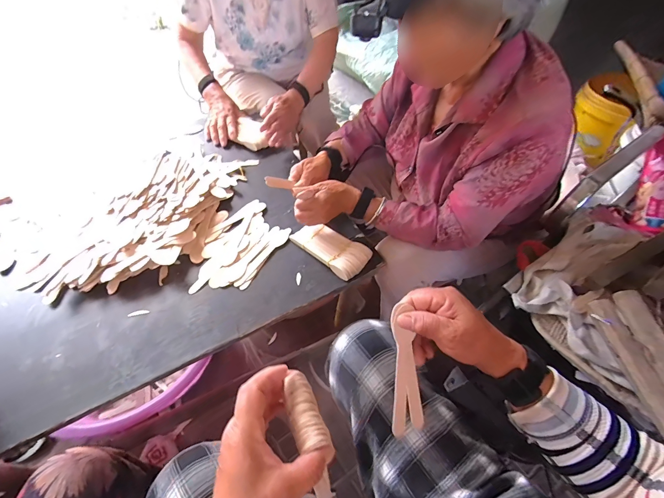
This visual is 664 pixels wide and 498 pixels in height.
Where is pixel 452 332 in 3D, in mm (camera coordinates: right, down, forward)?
(121, 83, 324)

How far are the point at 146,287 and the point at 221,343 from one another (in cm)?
19.2

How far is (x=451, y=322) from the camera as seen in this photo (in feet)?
1.09

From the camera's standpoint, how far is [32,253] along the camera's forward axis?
24.64 inches

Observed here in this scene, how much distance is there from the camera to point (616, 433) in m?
0.32

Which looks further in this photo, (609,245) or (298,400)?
(609,245)

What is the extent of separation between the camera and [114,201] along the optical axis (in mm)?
694

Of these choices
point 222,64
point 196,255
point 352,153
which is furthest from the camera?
point 222,64

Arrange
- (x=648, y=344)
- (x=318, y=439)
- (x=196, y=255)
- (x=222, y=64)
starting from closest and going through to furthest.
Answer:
(x=318, y=439) → (x=648, y=344) → (x=196, y=255) → (x=222, y=64)

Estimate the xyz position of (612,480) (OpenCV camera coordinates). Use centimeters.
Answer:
(26.3, 21.7, 30.4)

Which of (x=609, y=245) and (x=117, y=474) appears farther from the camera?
(x=609, y=245)

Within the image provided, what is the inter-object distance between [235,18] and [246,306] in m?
0.81

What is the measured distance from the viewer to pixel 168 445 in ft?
2.57

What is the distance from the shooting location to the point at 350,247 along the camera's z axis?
25.28 inches

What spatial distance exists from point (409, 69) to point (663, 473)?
62.3 cm

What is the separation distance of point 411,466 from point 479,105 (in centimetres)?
56.8

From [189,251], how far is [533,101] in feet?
2.10

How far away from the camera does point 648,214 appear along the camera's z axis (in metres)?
0.74

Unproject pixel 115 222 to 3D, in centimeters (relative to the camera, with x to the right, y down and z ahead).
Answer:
(-44.1, -5.3, 66.0)

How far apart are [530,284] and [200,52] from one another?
1072 millimetres

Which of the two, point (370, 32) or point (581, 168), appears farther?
point (581, 168)

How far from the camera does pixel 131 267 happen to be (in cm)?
58.0

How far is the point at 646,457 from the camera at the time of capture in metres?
0.30
